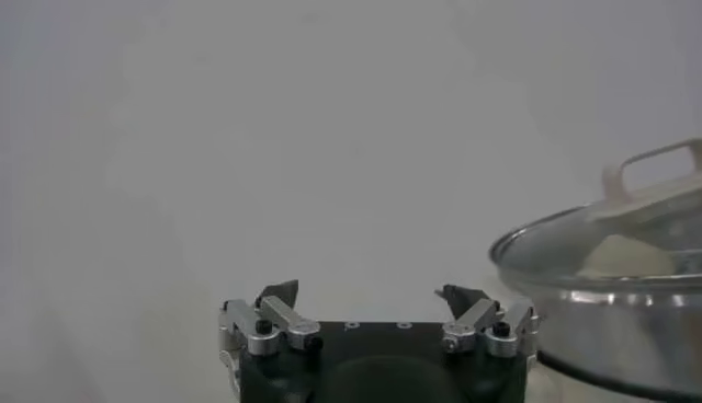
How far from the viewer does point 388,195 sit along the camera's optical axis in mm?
617

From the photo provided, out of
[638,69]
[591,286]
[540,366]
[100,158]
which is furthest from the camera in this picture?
[638,69]

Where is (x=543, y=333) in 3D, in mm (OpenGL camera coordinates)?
(145, -99, -272)

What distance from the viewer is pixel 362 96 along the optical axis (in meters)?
0.61

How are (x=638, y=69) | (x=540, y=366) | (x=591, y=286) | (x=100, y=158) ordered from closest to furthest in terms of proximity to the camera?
(x=591, y=286) → (x=540, y=366) → (x=100, y=158) → (x=638, y=69)

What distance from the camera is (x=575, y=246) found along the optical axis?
0.40m

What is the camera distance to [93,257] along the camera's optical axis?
58.6cm

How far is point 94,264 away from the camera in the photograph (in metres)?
0.59

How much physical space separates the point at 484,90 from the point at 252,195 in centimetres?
43.5

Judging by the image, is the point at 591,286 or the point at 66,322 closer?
the point at 591,286

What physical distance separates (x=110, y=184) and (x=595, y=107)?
84.4cm

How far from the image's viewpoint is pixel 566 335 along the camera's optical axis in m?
0.25

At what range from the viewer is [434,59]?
61.5 centimetres

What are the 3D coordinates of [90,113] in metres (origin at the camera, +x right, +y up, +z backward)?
(-0.425, 0.145, -0.579)

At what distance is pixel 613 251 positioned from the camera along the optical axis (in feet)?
1.11

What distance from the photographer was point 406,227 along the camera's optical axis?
621 millimetres

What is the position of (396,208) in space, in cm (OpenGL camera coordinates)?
(7.5, -0.9, -61.9)

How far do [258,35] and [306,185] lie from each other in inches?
10.28

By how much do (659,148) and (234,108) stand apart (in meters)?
0.76

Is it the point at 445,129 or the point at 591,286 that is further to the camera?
the point at 445,129

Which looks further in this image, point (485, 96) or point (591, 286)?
point (485, 96)

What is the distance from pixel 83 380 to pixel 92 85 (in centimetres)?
48.5

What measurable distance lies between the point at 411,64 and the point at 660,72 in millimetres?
459
